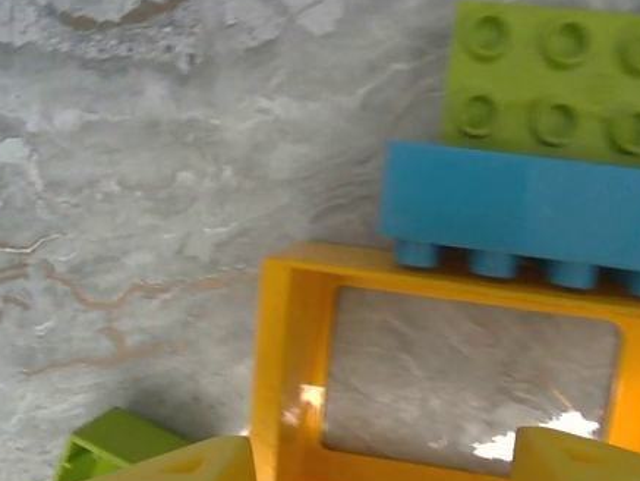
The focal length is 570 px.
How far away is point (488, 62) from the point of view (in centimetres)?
11.6

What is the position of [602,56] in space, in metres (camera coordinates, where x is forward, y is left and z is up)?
(0.111, -0.057, 0.037)

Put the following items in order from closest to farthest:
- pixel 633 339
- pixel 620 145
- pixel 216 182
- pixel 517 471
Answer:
1. pixel 517 471
2. pixel 620 145
3. pixel 633 339
4. pixel 216 182

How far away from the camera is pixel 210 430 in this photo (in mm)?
158

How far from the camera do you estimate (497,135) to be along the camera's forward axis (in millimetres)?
117

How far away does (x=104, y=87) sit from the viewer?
0.513 feet

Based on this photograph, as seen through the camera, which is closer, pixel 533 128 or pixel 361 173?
pixel 533 128

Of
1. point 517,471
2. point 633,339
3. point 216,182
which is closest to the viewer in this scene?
point 517,471

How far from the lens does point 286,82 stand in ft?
0.48

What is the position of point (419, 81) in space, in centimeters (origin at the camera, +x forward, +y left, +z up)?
(13.9, -2.5, 3.9)

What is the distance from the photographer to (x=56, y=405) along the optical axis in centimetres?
16.7

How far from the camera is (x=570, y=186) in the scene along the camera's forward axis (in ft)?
0.34

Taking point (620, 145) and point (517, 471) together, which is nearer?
point (517, 471)

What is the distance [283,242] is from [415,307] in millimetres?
38

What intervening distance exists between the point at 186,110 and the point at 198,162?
0.044 feet

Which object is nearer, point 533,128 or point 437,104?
point 533,128

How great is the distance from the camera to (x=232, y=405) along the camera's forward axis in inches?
6.14

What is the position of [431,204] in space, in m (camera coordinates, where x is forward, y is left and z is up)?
(0.110, -0.022, 0.007)

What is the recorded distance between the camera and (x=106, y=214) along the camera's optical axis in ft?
0.52

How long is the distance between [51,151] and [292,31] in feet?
0.24

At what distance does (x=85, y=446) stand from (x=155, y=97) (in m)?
0.09

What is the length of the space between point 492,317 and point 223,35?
9.9 cm

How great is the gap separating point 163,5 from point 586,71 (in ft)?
0.35
